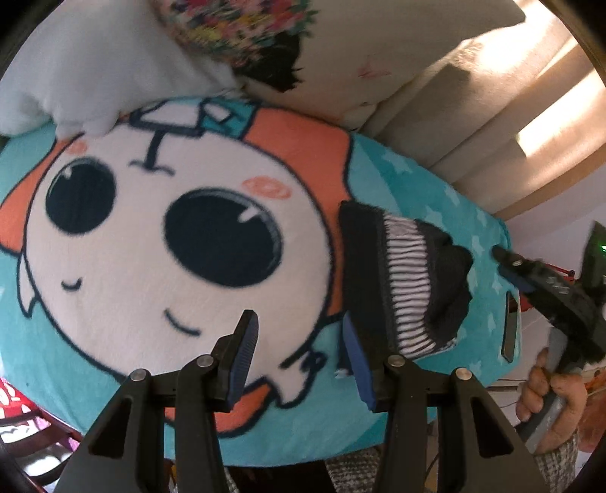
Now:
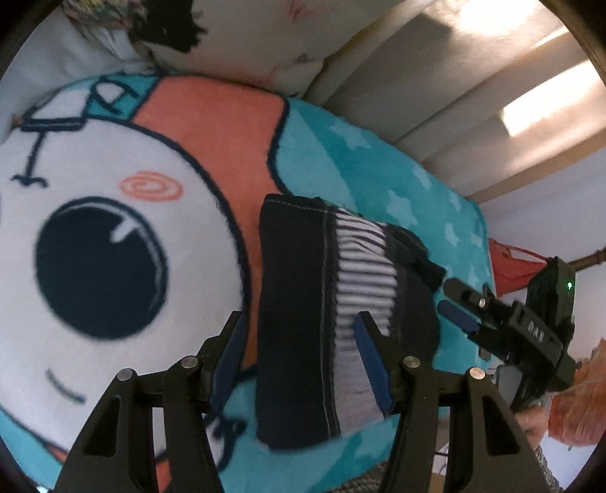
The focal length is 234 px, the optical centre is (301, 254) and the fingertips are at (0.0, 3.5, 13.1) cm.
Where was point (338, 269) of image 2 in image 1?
[387, 247]
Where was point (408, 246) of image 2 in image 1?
[437, 231]
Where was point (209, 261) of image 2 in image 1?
[309, 241]
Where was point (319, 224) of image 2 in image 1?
[374, 218]
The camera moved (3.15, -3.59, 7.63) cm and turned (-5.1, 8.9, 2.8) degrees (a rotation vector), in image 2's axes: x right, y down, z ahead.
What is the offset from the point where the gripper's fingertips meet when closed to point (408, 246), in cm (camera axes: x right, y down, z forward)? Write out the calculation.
In image 1: (437, 231)
Lens distortion: too large to triangulate
Depth by eye ≈ 15.4 cm
Right of the camera ≈ 7.7 cm
Down from the camera ≈ -0.6 cm
Offset = (right, down, depth) - fingertips = (7.7, -0.6, 15.4) - (0.0, 3.5, 13.1) = (7.7, -4.1, 2.3) cm
If I closed now, would that point be between the fingertips? no
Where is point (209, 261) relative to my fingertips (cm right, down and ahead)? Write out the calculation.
In image 1: (309, 241)
Lens distortion: too large to triangulate
Depth by eye ≈ 14.0 cm
Right of the camera ≈ -5.8 cm
Down from the camera ≈ 0.4 cm
Offset = (right, down, depth) - fingertips = (-5.8, 0.4, 14.0) - (0.0, 3.5, 13.1) = (-5.8, -3.1, 0.9) cm
If I closed now, would that point be between the fingertips? no
